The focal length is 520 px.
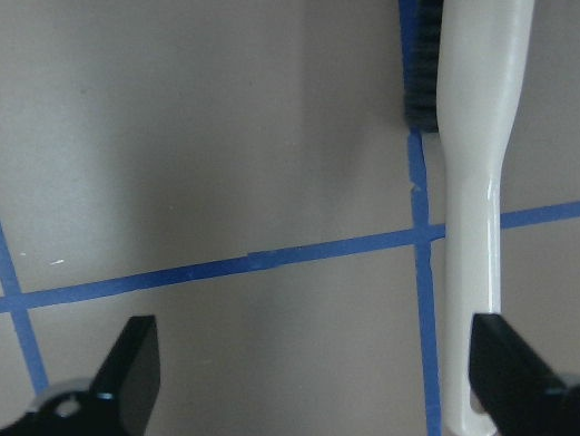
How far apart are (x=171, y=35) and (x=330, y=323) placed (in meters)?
0.189

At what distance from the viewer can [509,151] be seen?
11.75 inches

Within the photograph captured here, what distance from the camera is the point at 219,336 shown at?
31.8 cm

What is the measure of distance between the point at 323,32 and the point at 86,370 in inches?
9.51

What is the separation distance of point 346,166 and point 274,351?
0.404 feet

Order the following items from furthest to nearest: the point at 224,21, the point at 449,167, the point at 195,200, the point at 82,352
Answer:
the point at 82,352
the point at 195,200
the point at 224,21
the point at 449,167

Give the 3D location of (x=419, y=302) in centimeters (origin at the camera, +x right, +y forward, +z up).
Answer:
(7.9, 32.3, -5.2)

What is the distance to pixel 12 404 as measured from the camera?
0.319m

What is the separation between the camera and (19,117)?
10.59 inches

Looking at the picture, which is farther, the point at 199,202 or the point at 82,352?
the point at 82,352

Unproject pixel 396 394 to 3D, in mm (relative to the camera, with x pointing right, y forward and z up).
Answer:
(69, 341, -113)

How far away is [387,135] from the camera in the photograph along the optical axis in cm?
29.0

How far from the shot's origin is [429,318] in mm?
327

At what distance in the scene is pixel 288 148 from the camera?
28.7cm

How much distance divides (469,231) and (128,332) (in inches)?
6.45

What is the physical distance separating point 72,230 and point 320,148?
146 millimetres

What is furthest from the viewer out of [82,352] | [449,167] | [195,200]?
[82,352]

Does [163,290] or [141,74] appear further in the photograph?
[163,290]

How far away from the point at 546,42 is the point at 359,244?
15.0cm

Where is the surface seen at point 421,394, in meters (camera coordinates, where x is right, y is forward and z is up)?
(0.085, 0.343, -0.114)

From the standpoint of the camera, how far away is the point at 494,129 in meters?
0.231

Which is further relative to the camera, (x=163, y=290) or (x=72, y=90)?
(x=163, y=290)

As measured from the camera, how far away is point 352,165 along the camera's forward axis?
29.3cm
